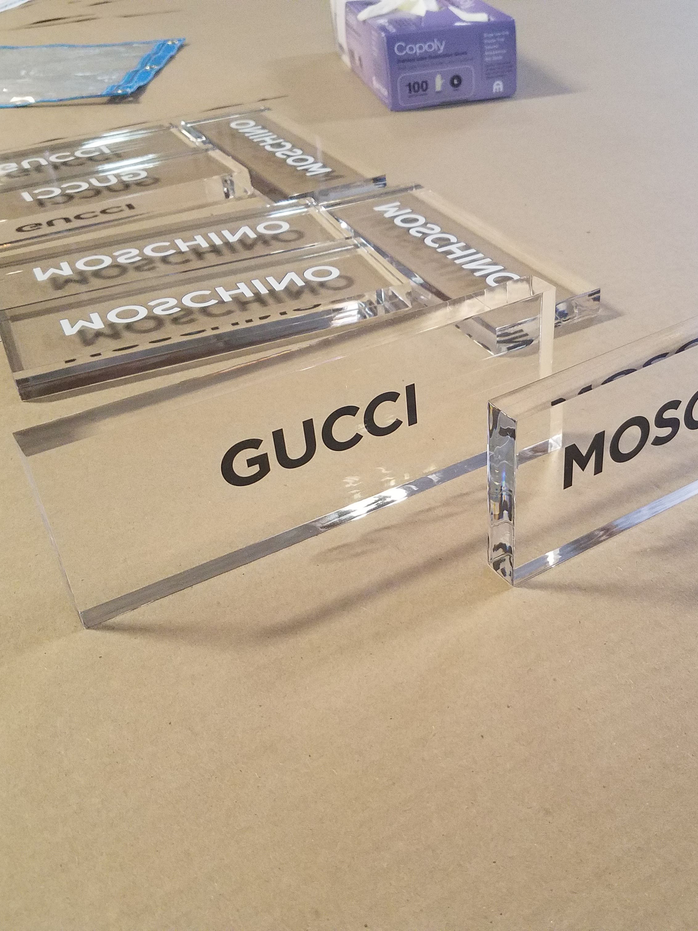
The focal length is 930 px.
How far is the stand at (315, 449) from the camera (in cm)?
35.8
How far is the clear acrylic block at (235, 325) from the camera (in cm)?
51.7
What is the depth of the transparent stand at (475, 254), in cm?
57.9
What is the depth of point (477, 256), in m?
0.572
